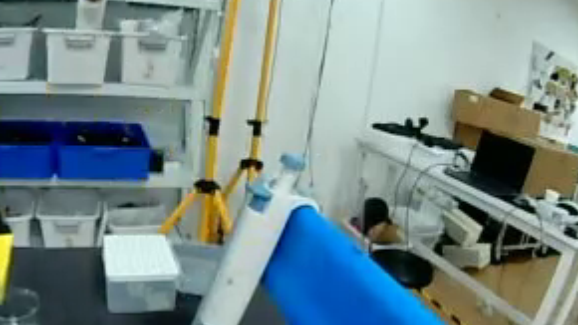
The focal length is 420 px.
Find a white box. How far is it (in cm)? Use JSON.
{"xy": [138, 264], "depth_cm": 59.8}
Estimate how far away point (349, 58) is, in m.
2.610
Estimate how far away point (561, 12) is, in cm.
313.5
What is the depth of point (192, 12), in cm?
212.9
